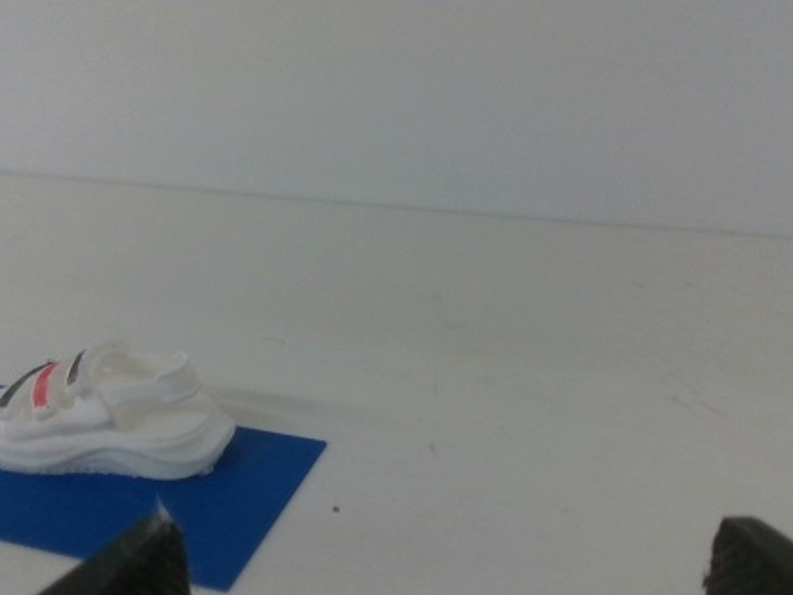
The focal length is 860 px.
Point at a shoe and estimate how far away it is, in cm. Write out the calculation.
Position in the image: (100, 412)
Endpoints: (103, 473), (109, 343)
Size in pixels = sqrt((109 - 103)^2 + (473 - 343)^2) = 130 px
Physical size ≈ 6.0 cm
Depth = focal length * physical size / size in pixels = 860 * 6.0 / 130 = 39.7 cm
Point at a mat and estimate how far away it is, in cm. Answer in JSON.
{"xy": [81, 498], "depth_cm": 38.4}
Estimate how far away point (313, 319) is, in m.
0.514
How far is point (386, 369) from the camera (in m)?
0.468
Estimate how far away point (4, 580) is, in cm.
34.5
